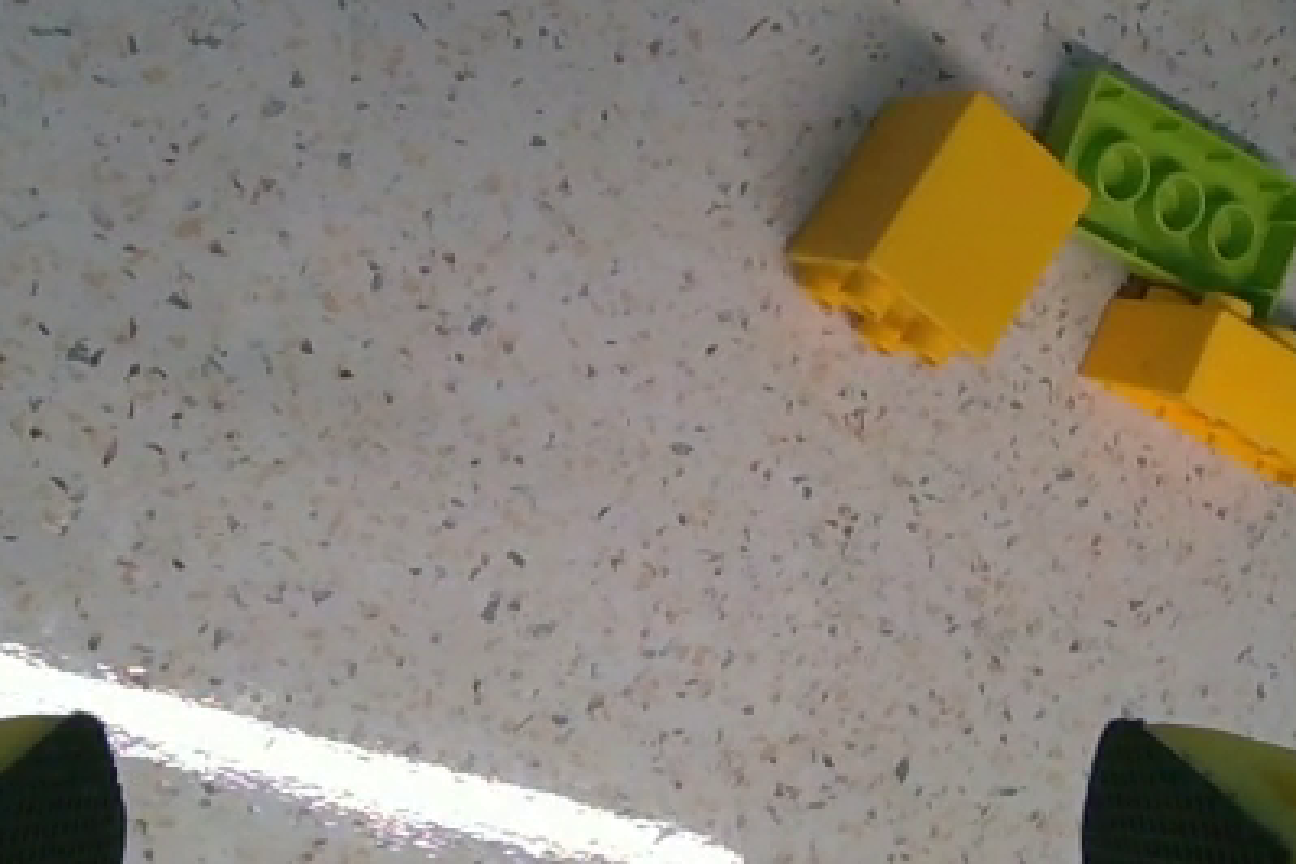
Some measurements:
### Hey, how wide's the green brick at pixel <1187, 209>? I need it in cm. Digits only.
3.2

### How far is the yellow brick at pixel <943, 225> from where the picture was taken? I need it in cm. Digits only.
22.3

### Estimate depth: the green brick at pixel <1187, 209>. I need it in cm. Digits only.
26.6

